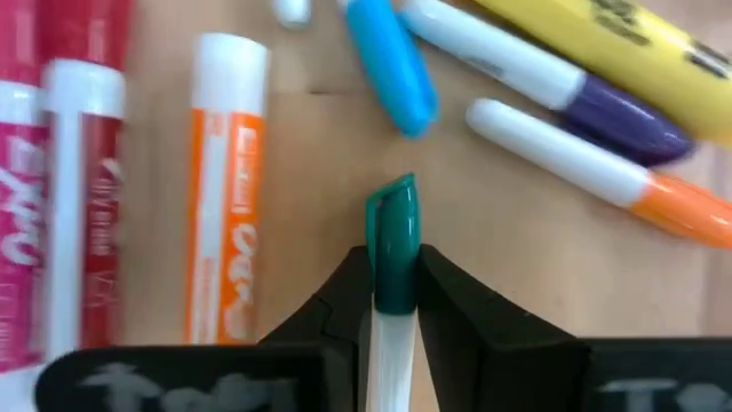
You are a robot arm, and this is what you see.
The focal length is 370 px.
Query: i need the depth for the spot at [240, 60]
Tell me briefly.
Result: 97mm.
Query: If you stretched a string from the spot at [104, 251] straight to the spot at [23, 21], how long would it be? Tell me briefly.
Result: Roughly 63mm in a straight line.
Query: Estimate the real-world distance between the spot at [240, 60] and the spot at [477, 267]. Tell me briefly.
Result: Just about 89mm.
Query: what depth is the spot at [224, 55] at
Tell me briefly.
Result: Looks like 95mm.
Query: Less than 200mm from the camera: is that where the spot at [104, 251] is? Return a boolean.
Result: true
